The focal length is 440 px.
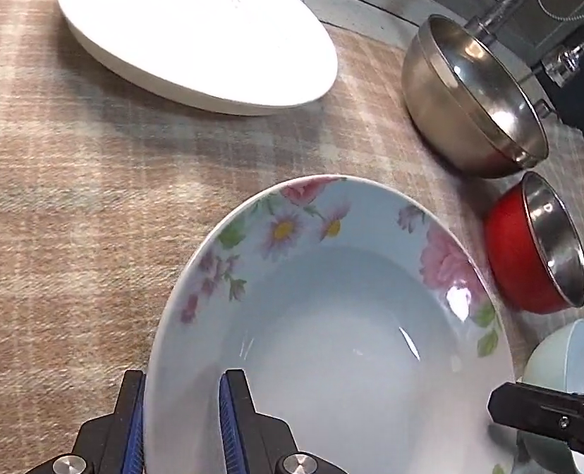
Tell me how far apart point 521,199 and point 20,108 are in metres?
0.318

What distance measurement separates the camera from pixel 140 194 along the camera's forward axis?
0.188 metres

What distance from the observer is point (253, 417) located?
9.5cm

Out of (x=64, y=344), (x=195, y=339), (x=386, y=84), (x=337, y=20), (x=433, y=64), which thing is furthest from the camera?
(x=337, y=20)

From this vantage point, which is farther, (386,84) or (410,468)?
(386,84)

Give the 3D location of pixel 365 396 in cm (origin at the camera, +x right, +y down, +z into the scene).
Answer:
(3.2, 6.3, 16.6)

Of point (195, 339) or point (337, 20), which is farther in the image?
point (337, 20)

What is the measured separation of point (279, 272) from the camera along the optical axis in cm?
15.4

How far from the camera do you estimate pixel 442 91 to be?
28.3 cm

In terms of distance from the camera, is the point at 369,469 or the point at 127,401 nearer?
the point at 127,401

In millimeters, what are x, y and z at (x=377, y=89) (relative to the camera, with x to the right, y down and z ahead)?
(75, -121, 341)

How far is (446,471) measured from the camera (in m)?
0.164

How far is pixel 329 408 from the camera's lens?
15.6 centimetres

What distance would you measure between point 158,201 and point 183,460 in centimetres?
11.9

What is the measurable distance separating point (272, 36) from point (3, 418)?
0.285 meters

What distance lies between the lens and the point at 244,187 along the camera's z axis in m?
0.219

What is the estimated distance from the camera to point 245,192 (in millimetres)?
217

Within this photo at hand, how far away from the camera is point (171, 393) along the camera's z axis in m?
0.106

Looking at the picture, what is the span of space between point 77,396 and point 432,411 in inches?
5.93

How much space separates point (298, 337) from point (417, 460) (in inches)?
3.15

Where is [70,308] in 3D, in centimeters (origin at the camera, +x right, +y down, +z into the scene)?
(-8.6, 2.8, 15.2)

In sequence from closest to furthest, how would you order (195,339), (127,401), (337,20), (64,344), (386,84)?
(127,401)
(195,339)
(64,344)
(386,84)
(337,20)

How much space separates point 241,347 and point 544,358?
8.73 inches
